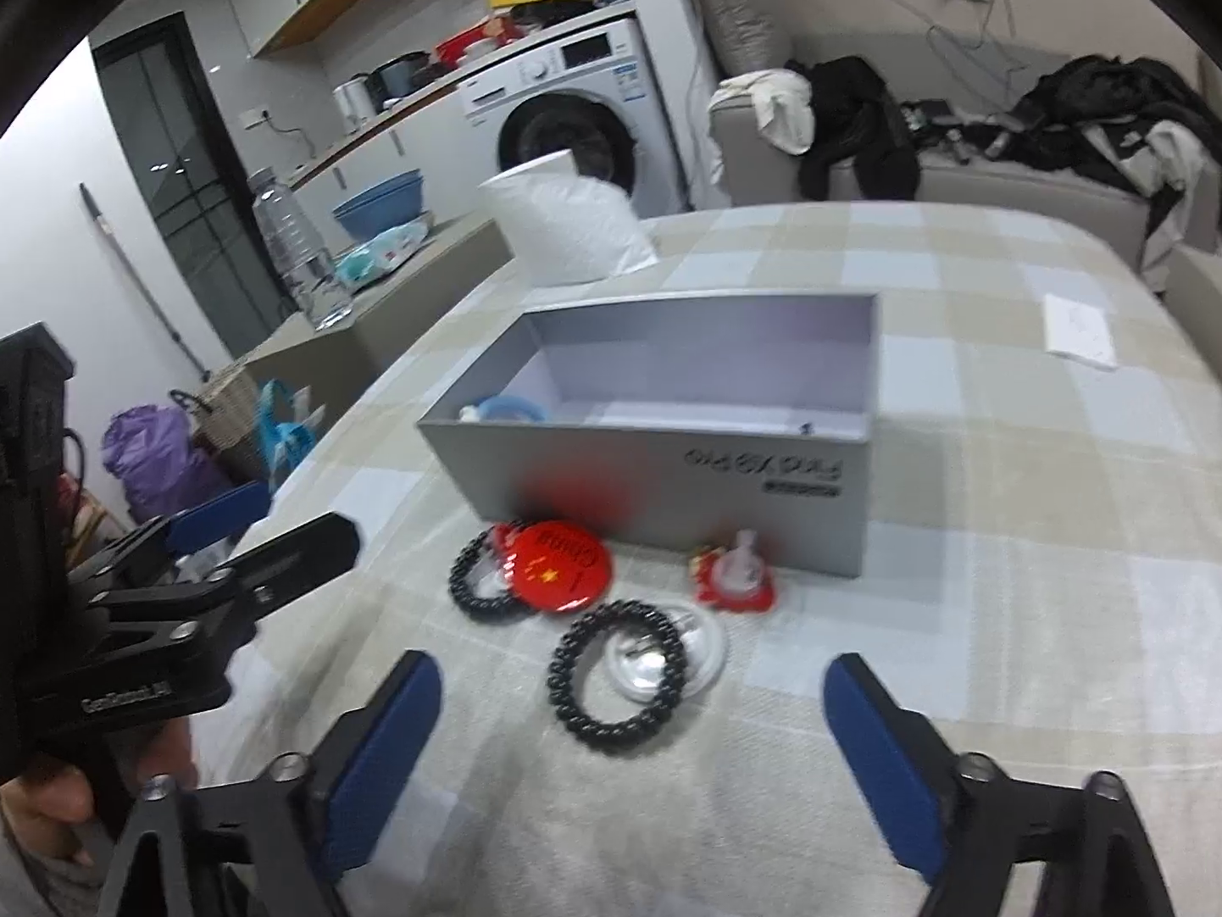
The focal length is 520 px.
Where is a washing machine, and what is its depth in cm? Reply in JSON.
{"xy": [585, 90], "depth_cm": 107.3}
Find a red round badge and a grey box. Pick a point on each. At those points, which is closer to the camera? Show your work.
Red round badge: at (557, 564), depth ≈ 20.2 cm
Grey box: at (651, 434), depth ≈ 16.1 cm
Compare the depths: 16.1 < 20.2
Closer: grey box
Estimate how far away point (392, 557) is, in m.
0.254
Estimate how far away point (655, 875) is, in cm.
12.5
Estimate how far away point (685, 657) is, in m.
0.163
